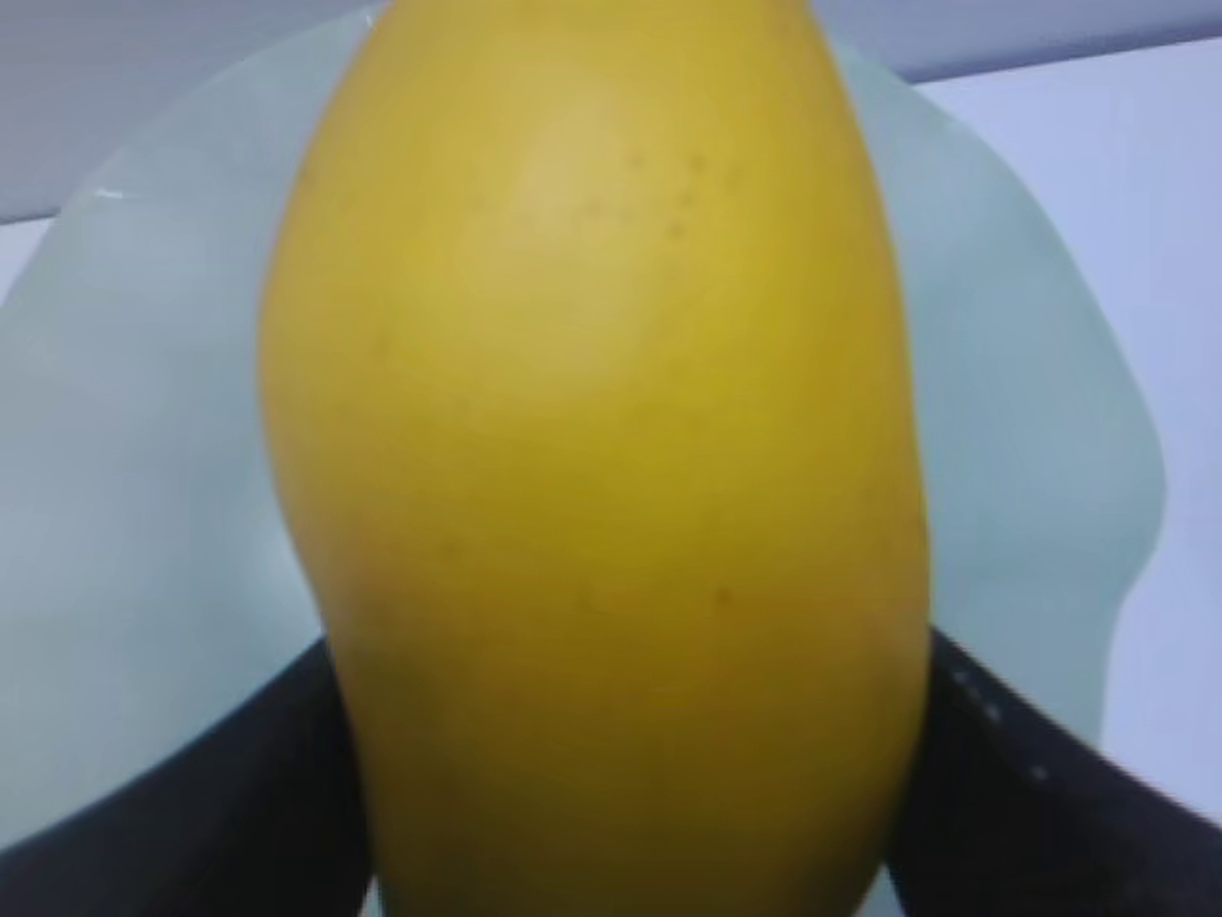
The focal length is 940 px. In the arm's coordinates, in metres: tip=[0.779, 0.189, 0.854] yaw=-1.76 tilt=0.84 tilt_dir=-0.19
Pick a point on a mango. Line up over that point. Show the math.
Mango: at (594, 461)
Going straight down, the gripper lands at: (632, 701)
Offset right in the picture ≈ -0.004 m
Offset up in the picture ≈ 0.008 m
Picture right, in the arm's axes = (cos(yaw), sin(yaw)) = (cos(-1.76), sin(-1.76)) = (-0.188, -0.982)
Picture up, in the arm's axes = (-sin(yaw), cos(yaw)) = (0.982, -0.188)
Move = offset right × picture right + offset up × picture up = -0.004 × (-0.188, -0.982) + 0.008 × (0.982, -0.188) = (0.009, 0.002) m
Goal = tip + move = (0.779, 0.189) + (0.009, 0.002) = (0.788, 0.191) m
Distance to move = √(0.009² + 0.002²) = 0.009 m
Lined up already (within 0.02 m)? 0.009 < 0.02, so yes
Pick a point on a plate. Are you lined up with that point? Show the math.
Plate: at (115, 480)
Going straight down, the gripper lands at: (632, 701)
Offset right in the picture ≈ -0.098 m
Offset up in the picture ≈ 0.049 m
Picture right, in the arm's axes = (cos(yaw), sin(yaw)) = (cos(-1.76), sin(-1.76)) = (-0.188, -0.982)
Picture up, in the arm's axes = (-sin(yaw), cos(yaw)) = (0.982, -0.188)
Move = offset right × picture right + offset up × picture up = -0.098 × (-0.188, -0.982) + 0.049 × (0.982, -0.188) = (0.067, 0.087) m
Goal = tip + move = (0.779, 0.189) + (0.067, 0.087) = (0.846, 0.276) m
Distance to move = √(0.067² + 0.087²) = 0.110 m
Lined up (within 0.02 m)? 0.110 ≥ 0.02, so no
